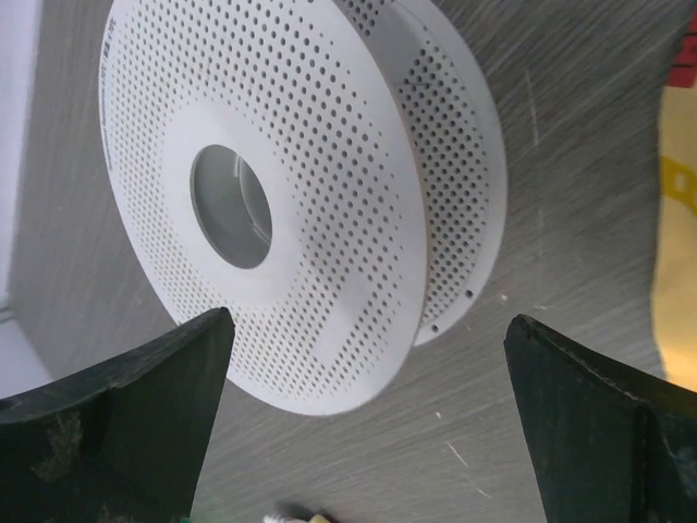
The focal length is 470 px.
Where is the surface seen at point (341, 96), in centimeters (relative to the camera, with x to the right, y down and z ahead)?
(-0.2, -5.0, 14.3)

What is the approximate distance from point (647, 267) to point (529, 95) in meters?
0.08

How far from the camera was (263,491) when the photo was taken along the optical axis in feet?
1.43

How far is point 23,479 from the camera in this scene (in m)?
0.07

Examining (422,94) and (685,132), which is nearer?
(685,132)

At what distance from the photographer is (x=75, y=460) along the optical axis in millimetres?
76

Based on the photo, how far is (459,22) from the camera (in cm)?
17.8

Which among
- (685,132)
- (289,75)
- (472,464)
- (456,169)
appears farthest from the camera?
(472,464)

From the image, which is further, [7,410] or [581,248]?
[581,248]

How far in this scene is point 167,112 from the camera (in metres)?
0.20

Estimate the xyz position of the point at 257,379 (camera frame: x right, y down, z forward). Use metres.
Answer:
(-0.044, 0.058, 0.235)

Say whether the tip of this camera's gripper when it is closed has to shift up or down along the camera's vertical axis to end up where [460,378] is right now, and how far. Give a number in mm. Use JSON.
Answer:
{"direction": "down", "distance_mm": 40}

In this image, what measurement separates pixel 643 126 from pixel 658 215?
0.100 feet

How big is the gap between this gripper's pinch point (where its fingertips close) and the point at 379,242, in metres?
0.03

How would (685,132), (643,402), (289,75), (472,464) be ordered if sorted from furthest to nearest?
(472,464) → (289,75) → (685,132) → (643,402)

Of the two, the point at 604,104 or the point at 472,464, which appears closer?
the point at 604,104

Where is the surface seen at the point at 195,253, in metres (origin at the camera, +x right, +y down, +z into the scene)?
(-0.073, -0.004, 0.232)

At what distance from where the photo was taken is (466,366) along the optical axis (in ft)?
0.76

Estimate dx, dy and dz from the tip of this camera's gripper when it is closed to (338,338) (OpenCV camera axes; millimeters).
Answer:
(-10, 10, 35)

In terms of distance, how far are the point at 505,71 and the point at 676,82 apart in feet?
0.20

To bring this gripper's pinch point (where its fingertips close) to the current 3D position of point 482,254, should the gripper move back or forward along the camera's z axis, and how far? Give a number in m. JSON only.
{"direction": "forward", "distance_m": 0.054}

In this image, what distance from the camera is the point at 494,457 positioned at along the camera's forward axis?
9.48 inches

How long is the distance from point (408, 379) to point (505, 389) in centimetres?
5.8

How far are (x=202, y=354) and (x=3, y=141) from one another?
55.2cm

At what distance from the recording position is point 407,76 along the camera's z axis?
198 millimetres

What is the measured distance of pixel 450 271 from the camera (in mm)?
217

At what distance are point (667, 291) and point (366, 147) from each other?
0.373 ft
